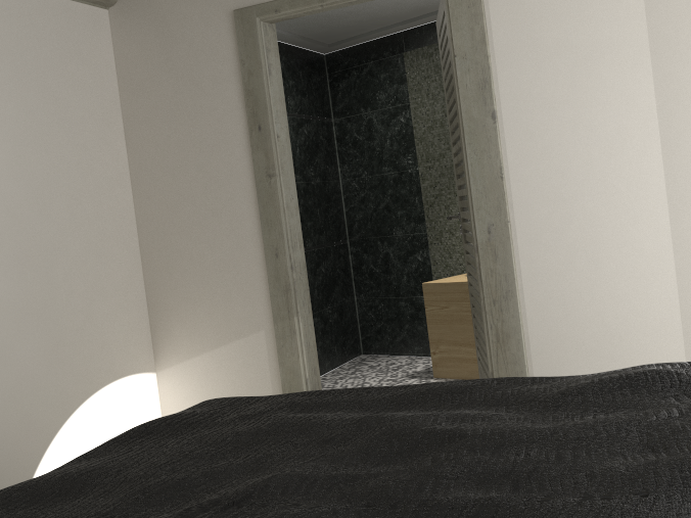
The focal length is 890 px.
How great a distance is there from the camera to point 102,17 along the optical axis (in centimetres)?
552

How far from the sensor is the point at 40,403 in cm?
483

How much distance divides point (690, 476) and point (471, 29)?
10.3ft

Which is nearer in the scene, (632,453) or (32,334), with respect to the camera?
(632,453)

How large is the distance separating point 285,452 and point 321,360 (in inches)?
216

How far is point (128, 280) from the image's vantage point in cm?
552

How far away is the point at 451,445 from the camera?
6.55 feet

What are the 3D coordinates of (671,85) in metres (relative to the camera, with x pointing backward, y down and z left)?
(-3.91, -0.80, -1.49)

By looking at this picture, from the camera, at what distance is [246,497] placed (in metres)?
1.86

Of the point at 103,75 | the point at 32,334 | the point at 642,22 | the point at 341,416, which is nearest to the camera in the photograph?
the point at 341,416

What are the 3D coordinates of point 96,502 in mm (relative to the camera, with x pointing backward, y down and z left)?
(-2077, 519, 521)

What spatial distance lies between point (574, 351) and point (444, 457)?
2.49 meters

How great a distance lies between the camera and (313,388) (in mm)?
5103

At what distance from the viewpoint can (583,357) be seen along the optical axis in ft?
13.8

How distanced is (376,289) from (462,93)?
13.2 ft

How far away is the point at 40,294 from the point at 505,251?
237cm

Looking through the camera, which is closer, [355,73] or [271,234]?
[271,234]

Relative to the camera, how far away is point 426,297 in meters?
6.79

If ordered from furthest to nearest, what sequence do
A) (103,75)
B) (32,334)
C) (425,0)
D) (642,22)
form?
(425,0)
(103,75)
(32,334)
(642,22)

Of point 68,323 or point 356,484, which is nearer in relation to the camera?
point 356,484

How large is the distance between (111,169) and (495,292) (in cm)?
243

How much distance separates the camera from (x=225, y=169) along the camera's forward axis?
5223mm

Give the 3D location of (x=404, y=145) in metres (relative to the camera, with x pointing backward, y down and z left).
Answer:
(-7.68, -0.97, -0.50)
